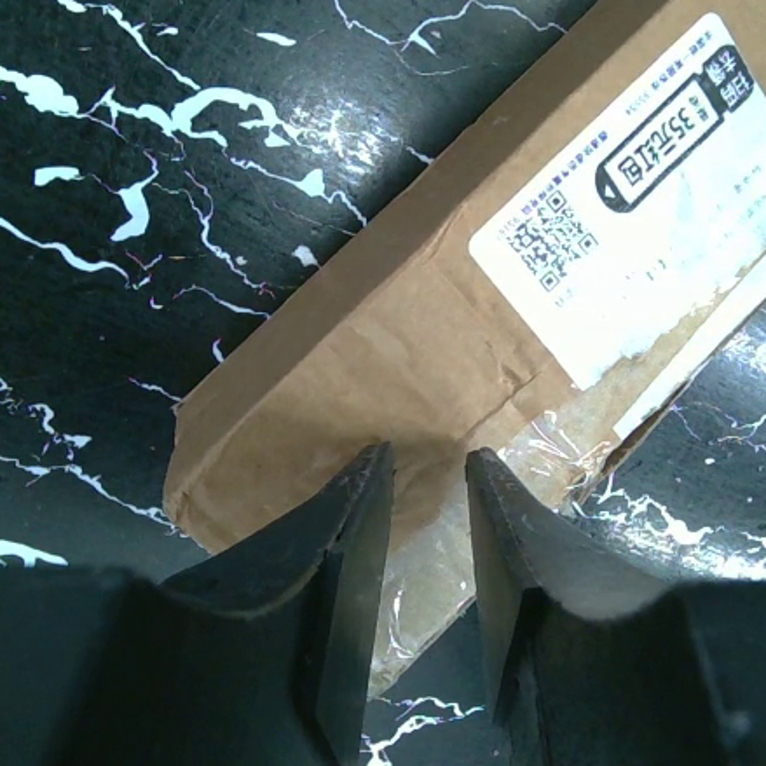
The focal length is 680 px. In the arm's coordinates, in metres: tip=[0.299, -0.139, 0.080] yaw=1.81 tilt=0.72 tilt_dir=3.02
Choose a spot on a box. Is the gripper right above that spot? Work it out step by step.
Box: at (470, 325)
Where the gripper would land: (421, 460)
Error right in the image ~ 0.010 m
Error up in the image ~ 0.031 m
Image right, in the arm's axes = (cos(yaw), sin(yaw)) = (cos(1.81), sin(1.81)) = (-0.237, 0.972)
Image up, in the arm's axes = (-sin(yaw), cos(yaw)) = (-0.972, -0.237)
Move = error right * image right + error up * image up = 0.010 * (-0.237, 0.972) + 0.031 * (-0.972, -0.237) = (-0.033, 0.002) m
New position = tip + move = (0.299, -0.139) + (-0.033, 0.002) = (0.266, -0.137) m
Length of the move = sqrt((-0.033)**2 + 0.002**2) = 0.033 m
Lined up (within 0.02 m)? 0.033 >= 0.02, so no
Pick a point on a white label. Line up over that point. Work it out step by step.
White label: at (676, 206)
Where the gripper would land: (421, 460)
Error right in the image ~ 0.058 m
Error up in the image ~ 0.057 m
Image right, in the arm's axes = (cos(yaw), sin(yaw)) = (cos(1.81), sin(1.81)) = (-0.237, 0.972)
Image up, in the arm's axes = (-sin(yaw), cos(yaw)) = (-0.972, -0.237)
Move = error right * image right + error up * image up = 0.058 * (-0.237, 0.972) + 0.057 * (-0.972, -0.237) = (-0.069, 0.043) m
New position = tip + move = (0.299, -0.139) + (-0.069, 0.043) = (0.230, -0.096) m
Length of the move = sqrt((-0.069)**2 + 0.043**2) = 0.081 m
Lined up before moving (within 0.02 m)? 0.081 >= 0.02, so no
